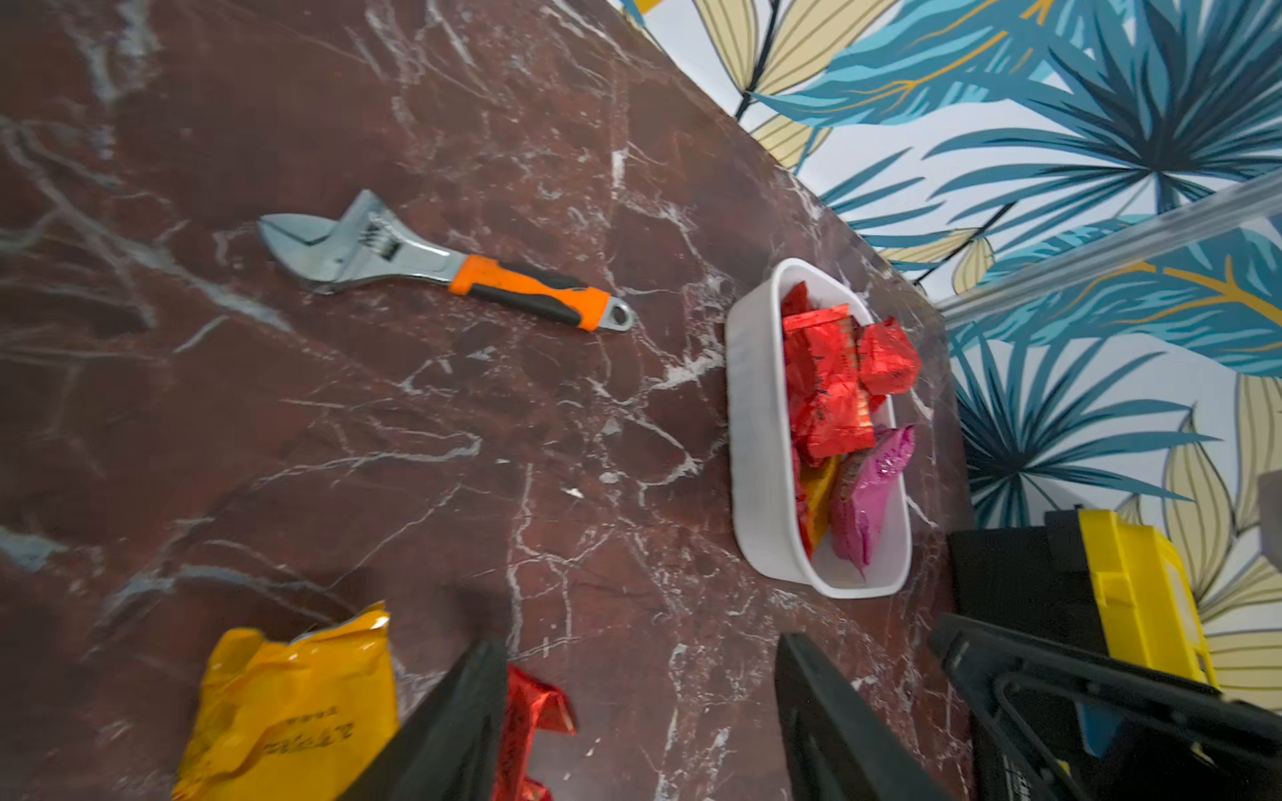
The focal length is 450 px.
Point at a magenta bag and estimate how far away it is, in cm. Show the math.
Position in the image: (870, 471)
Endpoints: (841, 557), (886, 434)
Size in the image = √((886 - 841)² + (557 - 434)²) = 131 px
Actual size ≈ 10.1 cm
Depth = focal length · actual size / size in the image = 450 · 10.1 / 131 = 34.7 cm
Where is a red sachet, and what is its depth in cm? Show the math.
Position in the image: (888, 357)
Endpoints: (874, 324), (898, 393)
Size in the image = √((898 - 874)² + (393 - 324)²) = 73 px
Actual size ≈ 5.4 cm
Depth = focal length · actual size / size in the image = 450 · 5.4 / 73 = 33.3 cm
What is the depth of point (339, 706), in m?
0.17
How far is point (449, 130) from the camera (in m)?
0.28
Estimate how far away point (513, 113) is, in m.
0.31
